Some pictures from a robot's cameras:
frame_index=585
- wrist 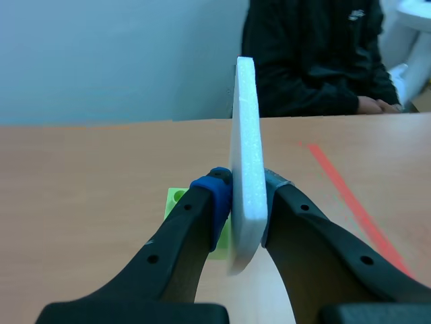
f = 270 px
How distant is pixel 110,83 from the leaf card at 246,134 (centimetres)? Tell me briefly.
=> Around 87 cm, point to point.
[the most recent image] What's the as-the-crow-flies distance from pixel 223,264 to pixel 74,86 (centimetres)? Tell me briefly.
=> Best guess: 78 cm.
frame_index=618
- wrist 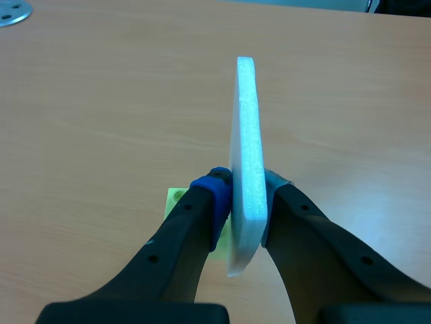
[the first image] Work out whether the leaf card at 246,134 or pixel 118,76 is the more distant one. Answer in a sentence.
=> That would be pixel 118,76.
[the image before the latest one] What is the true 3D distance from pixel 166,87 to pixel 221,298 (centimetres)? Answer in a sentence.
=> I get 81 cm.
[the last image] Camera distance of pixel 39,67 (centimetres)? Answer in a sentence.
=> It's about 29 cm away.
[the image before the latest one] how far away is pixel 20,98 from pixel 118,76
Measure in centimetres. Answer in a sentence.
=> My estimate is 29 cm.
